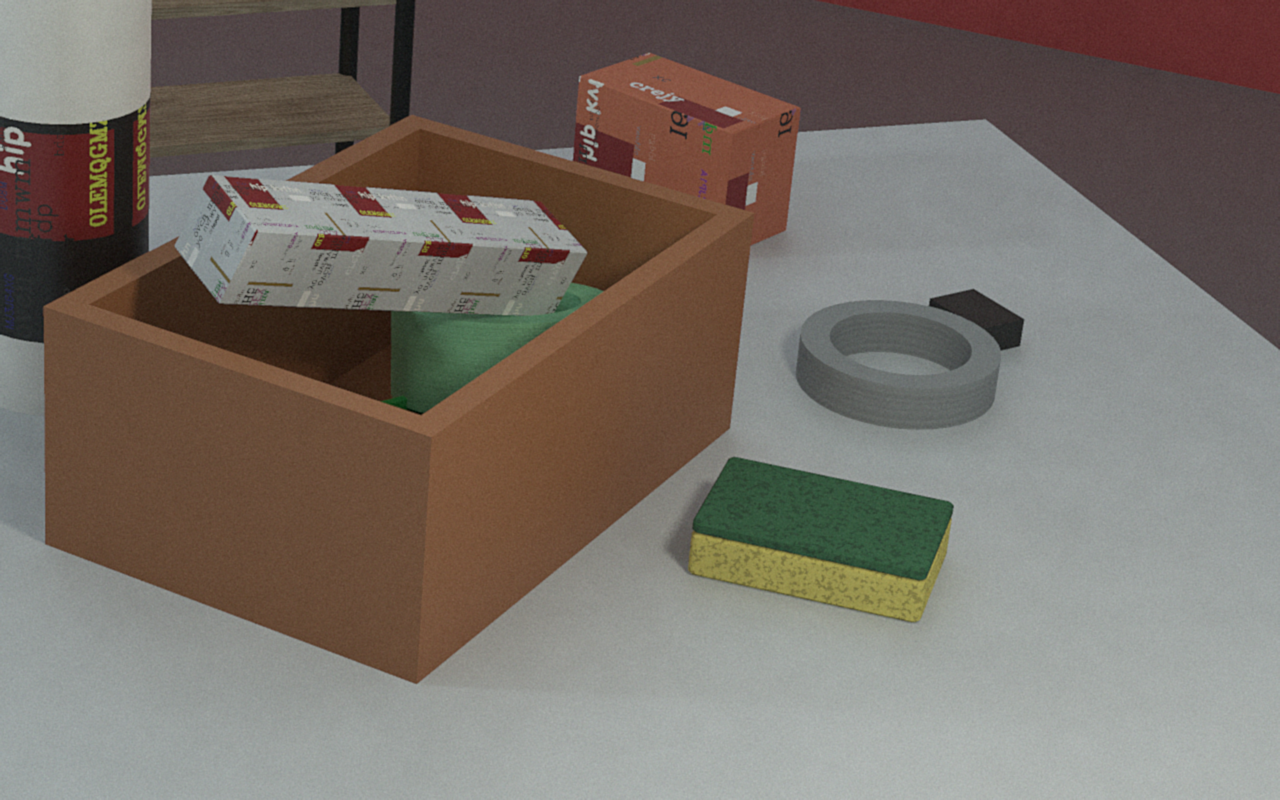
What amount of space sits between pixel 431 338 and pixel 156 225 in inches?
12.83

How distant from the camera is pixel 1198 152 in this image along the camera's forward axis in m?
4.327

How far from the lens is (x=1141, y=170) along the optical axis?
424.1 cm

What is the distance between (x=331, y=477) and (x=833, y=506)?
25.9cm

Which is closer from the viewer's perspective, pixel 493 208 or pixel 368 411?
pixel 368 411

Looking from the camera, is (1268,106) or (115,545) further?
(1268,106)

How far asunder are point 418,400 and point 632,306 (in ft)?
0.424

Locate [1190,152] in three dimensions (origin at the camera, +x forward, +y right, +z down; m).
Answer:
(4.324, 0.819, -0.368)

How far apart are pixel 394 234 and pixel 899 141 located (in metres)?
0.638

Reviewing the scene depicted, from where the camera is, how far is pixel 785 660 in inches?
50.80

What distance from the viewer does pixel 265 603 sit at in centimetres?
127.2

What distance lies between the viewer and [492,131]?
13.640 feet

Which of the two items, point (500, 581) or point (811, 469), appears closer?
point (500, 581)

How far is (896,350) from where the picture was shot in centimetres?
158.5

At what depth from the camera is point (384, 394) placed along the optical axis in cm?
148.2

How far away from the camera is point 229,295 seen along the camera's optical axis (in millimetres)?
1261

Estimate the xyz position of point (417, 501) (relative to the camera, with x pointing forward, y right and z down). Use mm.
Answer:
(1209, -93, 42)
